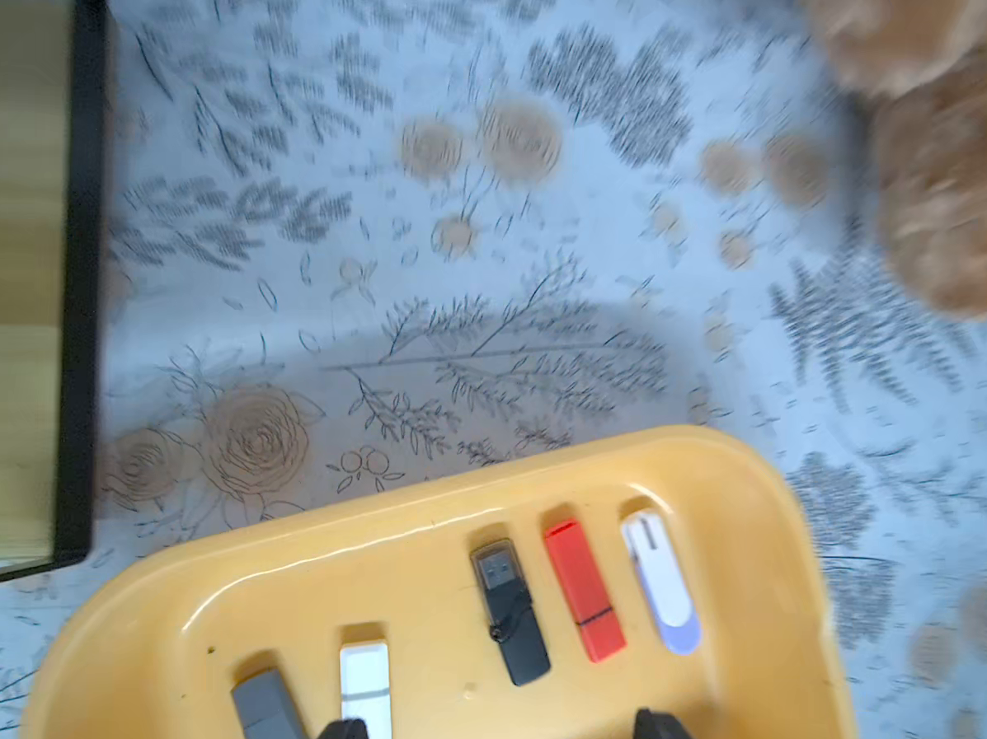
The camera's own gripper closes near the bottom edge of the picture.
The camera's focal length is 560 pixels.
Question: Could you tell me how far to the left or right the red drive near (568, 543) is from the fingers in mm?
Answer: right 35

Question: How much approach distance remains between the fingertips and the red drive in mm? Digits only.
Answer: 127

